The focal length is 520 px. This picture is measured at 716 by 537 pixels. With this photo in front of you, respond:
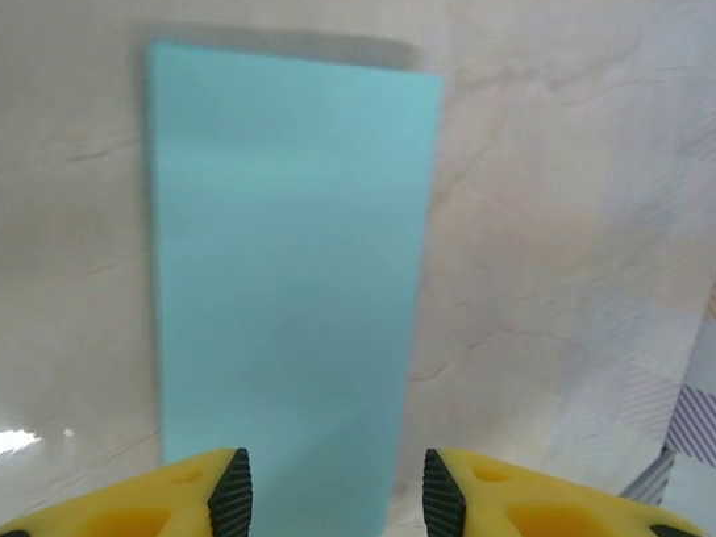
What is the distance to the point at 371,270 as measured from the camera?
7.49 inches

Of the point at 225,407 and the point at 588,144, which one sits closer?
the point at 225,407

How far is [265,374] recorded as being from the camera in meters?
0.169

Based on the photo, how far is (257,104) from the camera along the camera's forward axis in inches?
5.57

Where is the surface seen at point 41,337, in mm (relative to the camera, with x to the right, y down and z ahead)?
(-76, 16, 119)

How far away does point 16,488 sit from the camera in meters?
0.124

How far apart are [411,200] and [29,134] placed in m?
0.126

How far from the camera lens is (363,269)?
187 mm

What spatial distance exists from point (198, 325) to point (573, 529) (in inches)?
4.32

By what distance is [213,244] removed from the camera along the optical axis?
14.4cm

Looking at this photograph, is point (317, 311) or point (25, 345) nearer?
point (25, 345)

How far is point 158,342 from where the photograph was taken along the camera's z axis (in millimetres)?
140

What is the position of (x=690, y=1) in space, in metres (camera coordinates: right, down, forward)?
(0.196, -0.157, 0.315)

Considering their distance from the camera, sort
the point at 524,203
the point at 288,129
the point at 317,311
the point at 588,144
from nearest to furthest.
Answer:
the point at 288,129 < the point at 317,311 < the point at 524,203 < the point at 588,144

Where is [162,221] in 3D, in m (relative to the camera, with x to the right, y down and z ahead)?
(-0.051, -0.012, 0.132)

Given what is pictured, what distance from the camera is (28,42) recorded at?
0.102 metres

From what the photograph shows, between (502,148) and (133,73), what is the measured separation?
0.157 metres

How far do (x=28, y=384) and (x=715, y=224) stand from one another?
1.810ft

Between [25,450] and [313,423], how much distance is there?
0.315 ft

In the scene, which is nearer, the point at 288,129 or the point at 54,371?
the point at 54,371

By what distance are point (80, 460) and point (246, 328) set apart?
0.058 metres

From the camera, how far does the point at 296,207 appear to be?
0.524 ft

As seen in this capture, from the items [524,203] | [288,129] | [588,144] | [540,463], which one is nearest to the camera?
[288,129]
